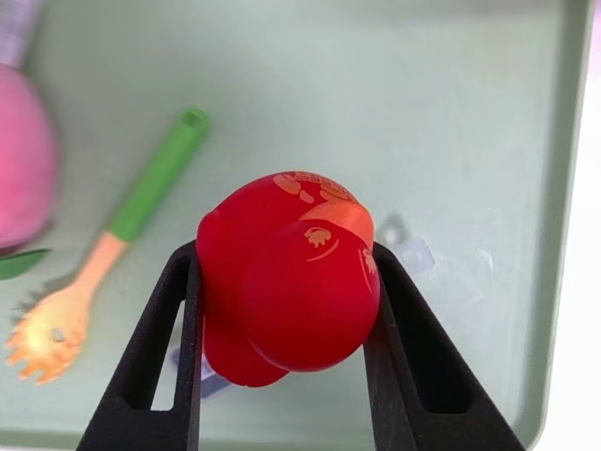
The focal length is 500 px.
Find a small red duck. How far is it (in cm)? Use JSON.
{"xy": [288, 278], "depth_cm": 8.9}
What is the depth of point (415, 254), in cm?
25.1
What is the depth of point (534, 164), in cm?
23.3
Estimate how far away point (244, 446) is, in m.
0.289
